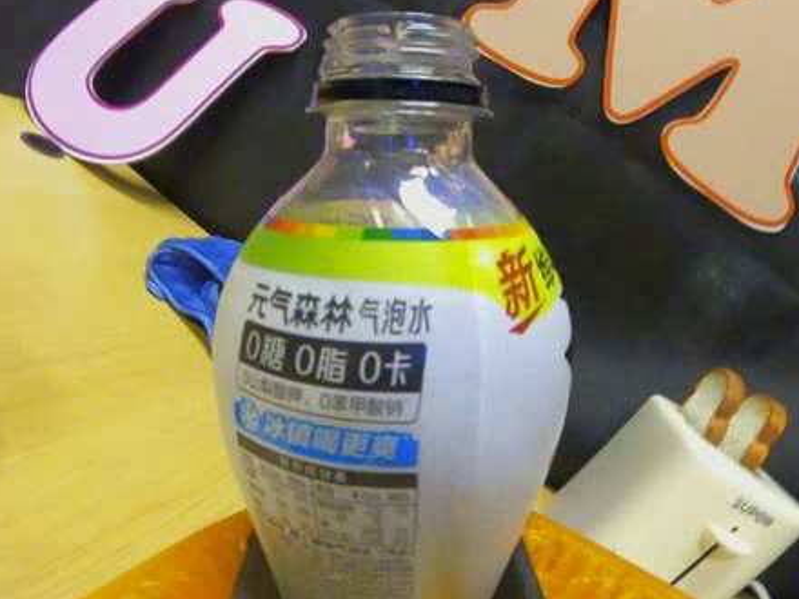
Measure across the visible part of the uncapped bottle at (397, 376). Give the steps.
Real size ~ 5.3 cm
Edges: (223, 403), (568, 351)
Size in the image = sqrt((568 - 223)**2 + (403 - 351)**2) = 349 px
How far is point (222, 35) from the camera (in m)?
0.678
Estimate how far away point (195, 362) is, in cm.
38.4
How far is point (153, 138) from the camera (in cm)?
64.1
